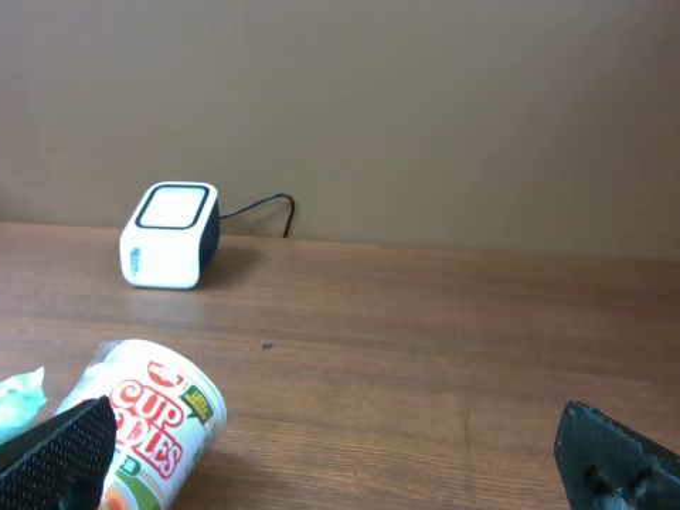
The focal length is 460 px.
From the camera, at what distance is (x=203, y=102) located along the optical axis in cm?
57.7

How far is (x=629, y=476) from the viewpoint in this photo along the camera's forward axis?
0.072 metres

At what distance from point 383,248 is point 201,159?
0.270 m

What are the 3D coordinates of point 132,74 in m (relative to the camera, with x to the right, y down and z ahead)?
(-0.260, -0.227, 0.570)

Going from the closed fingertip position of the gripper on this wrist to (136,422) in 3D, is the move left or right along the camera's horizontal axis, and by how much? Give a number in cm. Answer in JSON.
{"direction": "left", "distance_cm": 10.4}

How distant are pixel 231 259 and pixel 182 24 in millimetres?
286

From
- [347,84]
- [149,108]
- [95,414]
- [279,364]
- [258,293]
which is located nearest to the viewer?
[95,414]

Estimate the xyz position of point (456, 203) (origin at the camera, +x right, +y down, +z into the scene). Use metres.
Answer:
(0.152, -0.067, 0.601)

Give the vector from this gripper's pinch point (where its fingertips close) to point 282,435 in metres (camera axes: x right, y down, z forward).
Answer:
(-0.040, 0.095, 0.233)

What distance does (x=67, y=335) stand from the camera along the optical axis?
431 mm

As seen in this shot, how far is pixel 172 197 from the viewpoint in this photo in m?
0.544

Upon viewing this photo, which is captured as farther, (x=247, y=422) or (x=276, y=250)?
(x=276, y=250)

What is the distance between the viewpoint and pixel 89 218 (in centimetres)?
66.9

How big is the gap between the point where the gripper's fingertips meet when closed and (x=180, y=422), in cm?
18.7

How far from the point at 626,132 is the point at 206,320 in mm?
524

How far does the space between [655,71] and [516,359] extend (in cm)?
36.8

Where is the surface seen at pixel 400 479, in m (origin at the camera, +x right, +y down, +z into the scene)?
(0.039, 0.146, 0.297)

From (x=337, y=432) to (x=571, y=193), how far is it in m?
0.436

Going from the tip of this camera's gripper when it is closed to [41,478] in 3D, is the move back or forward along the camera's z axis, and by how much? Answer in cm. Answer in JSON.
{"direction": "back", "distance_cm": 2.3}

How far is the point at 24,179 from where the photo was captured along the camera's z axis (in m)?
0.652

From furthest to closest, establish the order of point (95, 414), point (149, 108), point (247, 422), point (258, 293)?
point (149, 108) → point (258, 293) → point (247, 422) → point (95, 414)

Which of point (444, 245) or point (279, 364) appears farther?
point (444, 245)

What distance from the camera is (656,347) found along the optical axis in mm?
435

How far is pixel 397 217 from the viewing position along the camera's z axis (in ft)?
2.029

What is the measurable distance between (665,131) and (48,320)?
0.707 meters

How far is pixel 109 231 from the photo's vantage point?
0.650 metres

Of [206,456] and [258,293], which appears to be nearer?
[206,456]
